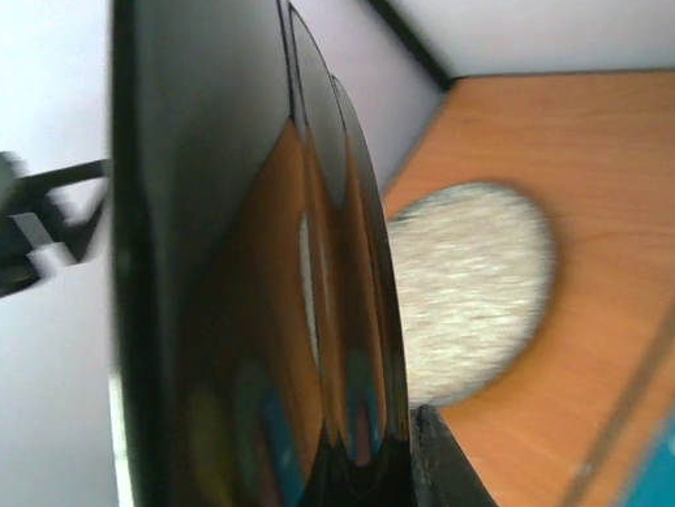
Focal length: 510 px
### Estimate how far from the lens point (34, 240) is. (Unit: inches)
14 inches

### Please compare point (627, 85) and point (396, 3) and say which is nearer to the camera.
point (627, 85)

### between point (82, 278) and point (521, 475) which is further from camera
point (82, 278)

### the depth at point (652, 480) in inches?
7 inches

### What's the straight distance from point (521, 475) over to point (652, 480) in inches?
10 inches

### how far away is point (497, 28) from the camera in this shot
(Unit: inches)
25 inches

